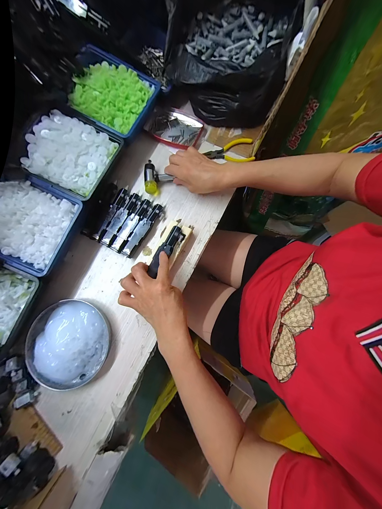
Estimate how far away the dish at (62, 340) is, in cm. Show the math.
Edge pixels: (69, 299), (68, 390)
Physical size ≈ 16.1 cm
Size in pixels = √((69 - 68)² + (390 - 299)²) = 91 px
Focal length ≈ 180 px
Depth = focal length × physical size / size in pixels = 180 × 16.1 / 91 = 31.8 cm
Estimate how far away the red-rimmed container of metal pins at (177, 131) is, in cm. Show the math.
Edge pixels: (150, 116), (198, 139)
Physical size ≈ 11.9 cm
Size in pixels = √((198 - 150)² + (139 - 116)²) = 53 px
Depth = focal length × physical size / size in pixels = 180 × 11.9 / 53 = 40.4 cm
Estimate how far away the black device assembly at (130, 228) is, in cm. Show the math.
Edge pixels: (147, 199), (113, 250)
Physical size ≈ 12.1 cm
Size in pixels = √((147 - 113)² + (250 - 199)²) = 61 px
Depth = focal length × physical size / size in pixels = 180 × 12.1 / 61 = 35.7 cm
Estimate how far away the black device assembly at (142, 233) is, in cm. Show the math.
Edge pixels: (160, 205), (124, 255)
Physical size ≈ 12.3 cm
Size in pixels = √((160 - 124)² + (255 - 205)²) = 62 px
Depth = focal length × physical size / size in pixels = 180 × 12.3 / 62 = 35.7 cm
